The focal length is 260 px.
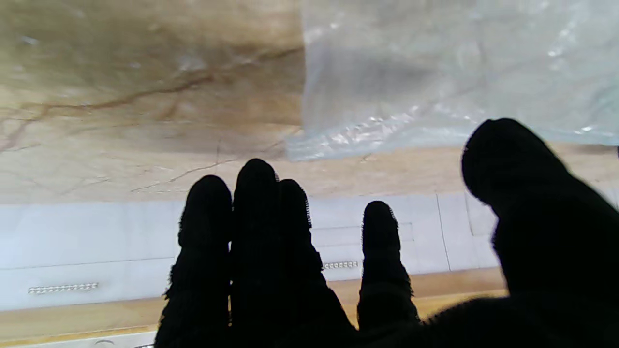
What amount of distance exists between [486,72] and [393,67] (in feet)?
0.140

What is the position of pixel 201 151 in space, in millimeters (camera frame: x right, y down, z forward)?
(-78, -16, 190)

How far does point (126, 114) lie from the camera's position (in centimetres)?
13.5

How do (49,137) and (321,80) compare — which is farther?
(49,137)

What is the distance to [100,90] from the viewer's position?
11.4 centimetres

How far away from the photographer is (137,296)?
1.136ft

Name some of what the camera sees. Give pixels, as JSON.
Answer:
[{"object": "film", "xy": [435, 72]}]

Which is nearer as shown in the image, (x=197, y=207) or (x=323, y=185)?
(x=197, y=207)

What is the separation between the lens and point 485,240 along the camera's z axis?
418 millimetres

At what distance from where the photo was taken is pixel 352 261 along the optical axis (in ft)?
1.279

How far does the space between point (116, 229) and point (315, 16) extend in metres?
0.398

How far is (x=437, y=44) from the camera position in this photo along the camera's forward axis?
0.097 m

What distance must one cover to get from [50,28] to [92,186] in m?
0.245

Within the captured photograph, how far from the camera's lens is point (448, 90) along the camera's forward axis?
12.8cm

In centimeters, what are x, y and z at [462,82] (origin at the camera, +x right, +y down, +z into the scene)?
(7.1, -4.2, 12.2)

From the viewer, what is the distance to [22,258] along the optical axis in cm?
32.8

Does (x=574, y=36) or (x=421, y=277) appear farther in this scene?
(x=421, y=277)

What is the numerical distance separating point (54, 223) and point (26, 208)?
4.0cm
